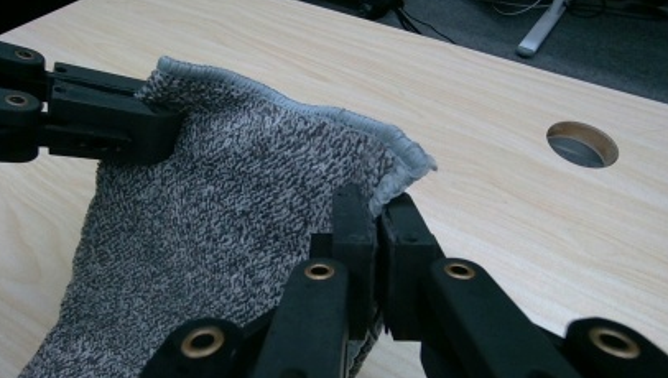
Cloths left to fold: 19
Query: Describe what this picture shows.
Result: Two black robotic grippers hold a speckled grey cloth with a light blue-grey edge above a pale wooden table with a round hole in it.
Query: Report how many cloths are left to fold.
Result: 19 cloths
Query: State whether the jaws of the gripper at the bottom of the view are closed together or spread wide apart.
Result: Closed together
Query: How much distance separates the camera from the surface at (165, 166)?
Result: About 12.4 centimetres
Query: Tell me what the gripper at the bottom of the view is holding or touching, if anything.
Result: It is gripping the edge of a speckled grey cloth.
